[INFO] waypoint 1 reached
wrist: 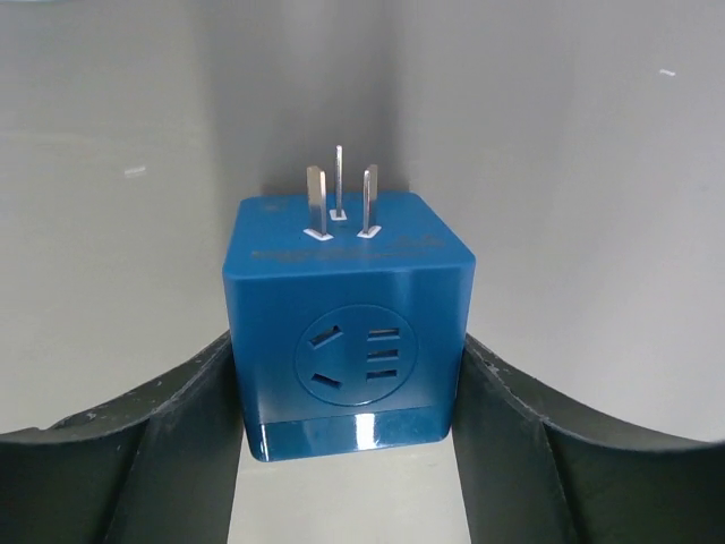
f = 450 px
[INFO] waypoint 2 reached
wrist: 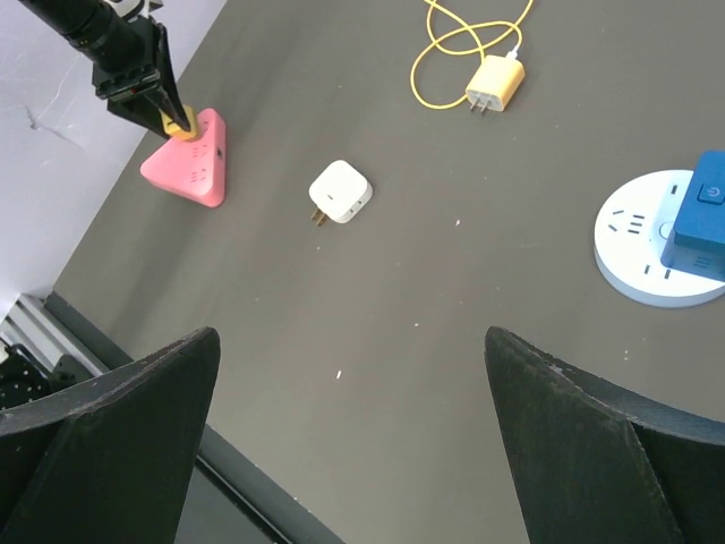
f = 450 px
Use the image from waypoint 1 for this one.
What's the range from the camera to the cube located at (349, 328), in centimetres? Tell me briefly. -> Depth: 10.6 cm.
